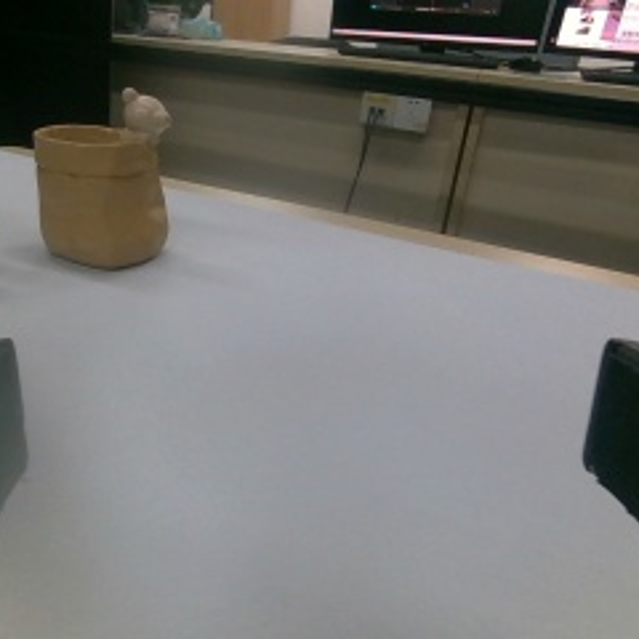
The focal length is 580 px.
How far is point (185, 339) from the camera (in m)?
0.296
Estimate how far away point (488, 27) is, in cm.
159.3
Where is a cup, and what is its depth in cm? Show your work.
Location: (102, 203)
Endpoints: (41, 197), (163, 197)
Size in the image = 163 - 41 = 122 px
Actual size: about 7.6 cm
Distance = focal length * actual size / size in the image = 580 * 7.6 / 122 = 36.1 cm
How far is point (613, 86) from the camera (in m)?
1.219
